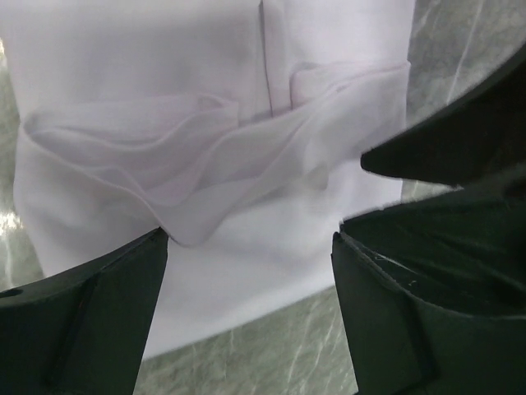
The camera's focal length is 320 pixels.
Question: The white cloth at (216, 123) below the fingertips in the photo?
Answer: no

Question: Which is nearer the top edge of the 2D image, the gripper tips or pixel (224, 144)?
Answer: pixel (224, 144)

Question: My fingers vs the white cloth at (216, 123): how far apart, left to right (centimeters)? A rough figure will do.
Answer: left: 2 cm

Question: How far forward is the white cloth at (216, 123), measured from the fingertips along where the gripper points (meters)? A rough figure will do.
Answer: 0.05 m

